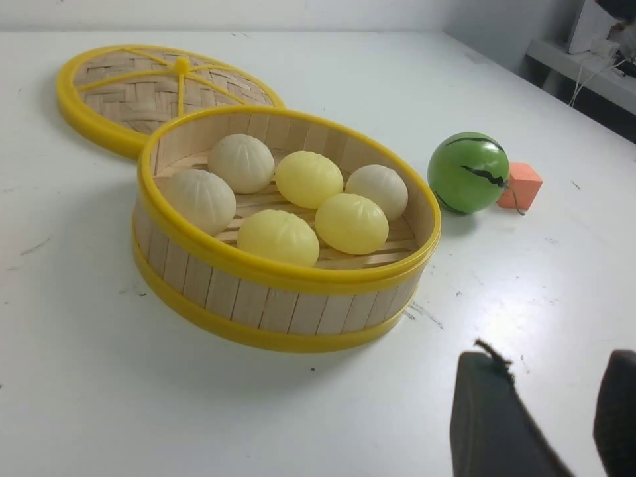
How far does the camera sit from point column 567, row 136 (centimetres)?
84.5 cm
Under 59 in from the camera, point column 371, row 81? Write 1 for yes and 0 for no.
1
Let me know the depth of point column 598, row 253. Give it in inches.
23.6 in
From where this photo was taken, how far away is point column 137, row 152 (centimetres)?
51.4 cm
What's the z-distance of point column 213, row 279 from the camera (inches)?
14.2 in
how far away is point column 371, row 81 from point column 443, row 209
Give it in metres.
0.305 m
